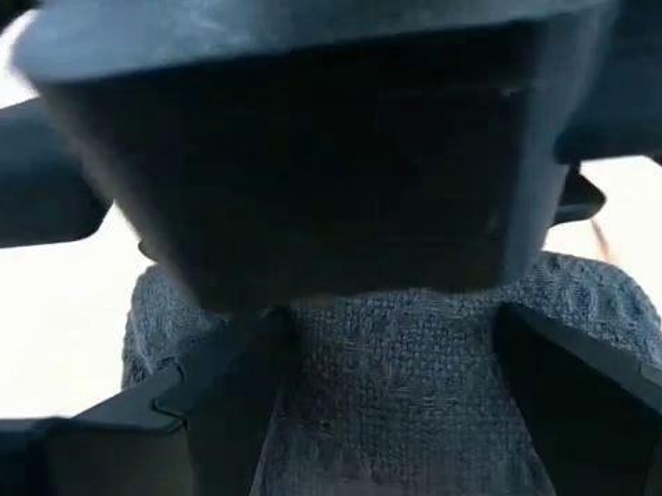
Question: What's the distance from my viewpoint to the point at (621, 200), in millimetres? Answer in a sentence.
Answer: Looking through the camera, the point at (621, 200) is about 239 millimetres away.

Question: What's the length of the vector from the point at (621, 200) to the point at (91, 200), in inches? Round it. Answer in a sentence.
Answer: In the real scene, the point at (621, 200) and the point at (91, 200) are separated by 10 inches, point to point.

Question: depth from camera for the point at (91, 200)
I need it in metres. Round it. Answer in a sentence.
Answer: The depth of the point at (91, 200) is 0.10 metres.

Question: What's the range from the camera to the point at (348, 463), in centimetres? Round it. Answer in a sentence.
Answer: The z-distance from the camera to the point at (348, 463) is 11 centimetres.

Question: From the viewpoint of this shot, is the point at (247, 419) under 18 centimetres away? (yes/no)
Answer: Yes

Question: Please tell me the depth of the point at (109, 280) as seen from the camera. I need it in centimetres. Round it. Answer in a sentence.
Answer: The distance between the lens and the point at (109, 280) is 20 centimetres.

